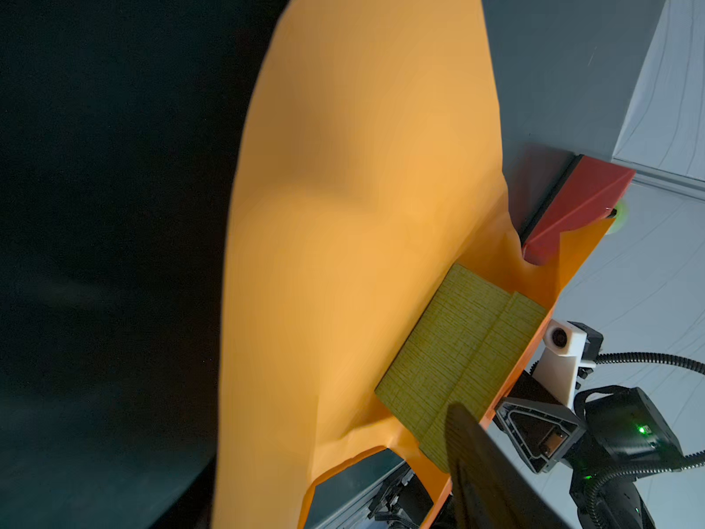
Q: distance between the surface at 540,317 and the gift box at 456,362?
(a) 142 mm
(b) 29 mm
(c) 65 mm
(c)
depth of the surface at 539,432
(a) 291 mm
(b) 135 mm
(a)
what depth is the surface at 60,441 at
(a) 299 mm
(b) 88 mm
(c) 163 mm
(b)
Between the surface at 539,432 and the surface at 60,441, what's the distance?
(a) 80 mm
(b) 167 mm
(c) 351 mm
(c)
